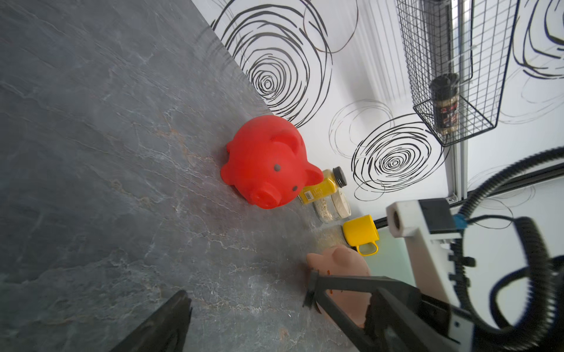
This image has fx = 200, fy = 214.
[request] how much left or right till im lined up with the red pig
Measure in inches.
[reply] Left 0.6 inches.
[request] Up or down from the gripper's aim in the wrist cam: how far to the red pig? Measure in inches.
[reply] Up 0.3 inches.
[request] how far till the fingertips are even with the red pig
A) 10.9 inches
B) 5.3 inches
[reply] B)
